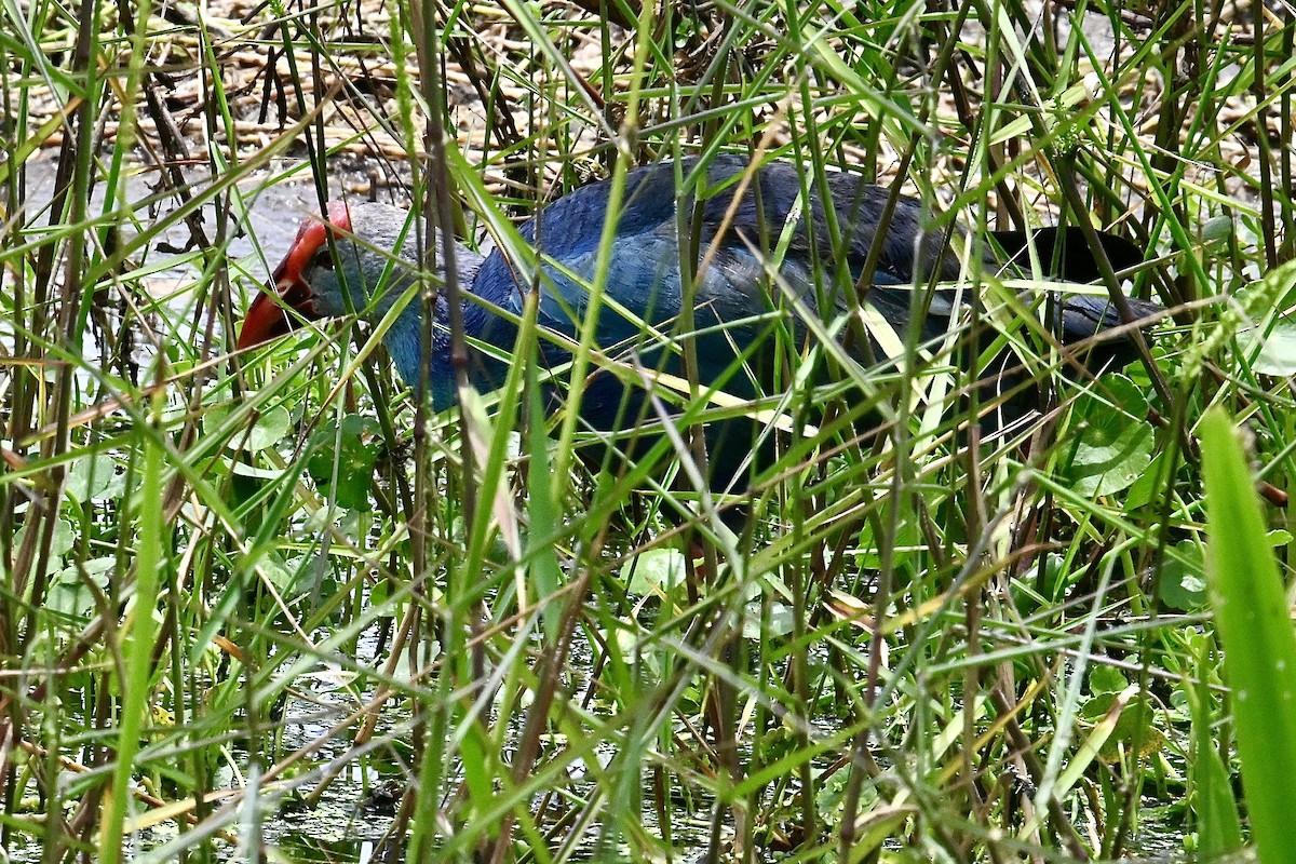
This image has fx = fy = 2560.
Check whether the distance from the camera to the swamphen located at 660,292 exceeds 600 mm.
Answer:
yes
What's the z-distance of pixel 1245,537 from the camera? Reply in plain English.
Answer:
597 mm.
Quick one: depth of pixel 1124,469? Reply in plain English.
Answer:
The camera is 876 mm from pixel 1124,469.
What depth would a depth sensor at the camera report for pixel 1187,592? Reply in plain English.
Answer:
848 mm or so.
